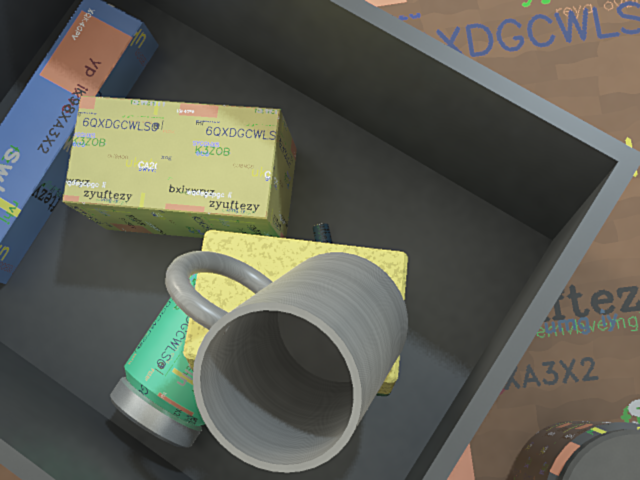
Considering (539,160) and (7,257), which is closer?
(539,160)

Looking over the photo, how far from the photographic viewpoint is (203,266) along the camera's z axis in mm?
370

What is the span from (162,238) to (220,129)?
103 mm

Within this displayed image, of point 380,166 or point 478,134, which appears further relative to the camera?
point 380,166

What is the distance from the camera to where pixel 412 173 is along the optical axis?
0.541 meters

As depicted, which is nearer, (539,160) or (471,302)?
(539,160)

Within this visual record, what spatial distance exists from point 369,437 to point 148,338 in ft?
0.477

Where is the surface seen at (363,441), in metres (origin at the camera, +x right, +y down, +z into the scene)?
(0.026, 0.122, 0.510)

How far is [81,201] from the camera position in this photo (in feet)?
1.573

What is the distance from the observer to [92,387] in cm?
53.3

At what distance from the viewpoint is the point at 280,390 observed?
382 millimetres

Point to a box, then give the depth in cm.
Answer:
(181,167), 47.8 cm

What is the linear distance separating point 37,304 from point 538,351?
0.320 meters

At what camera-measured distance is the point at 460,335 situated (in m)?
0.517

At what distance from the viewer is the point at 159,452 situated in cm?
52.1

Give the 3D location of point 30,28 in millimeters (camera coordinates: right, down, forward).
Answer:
(-194, -142, 565)

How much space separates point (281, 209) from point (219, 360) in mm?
184

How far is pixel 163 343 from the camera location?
0.474 metres
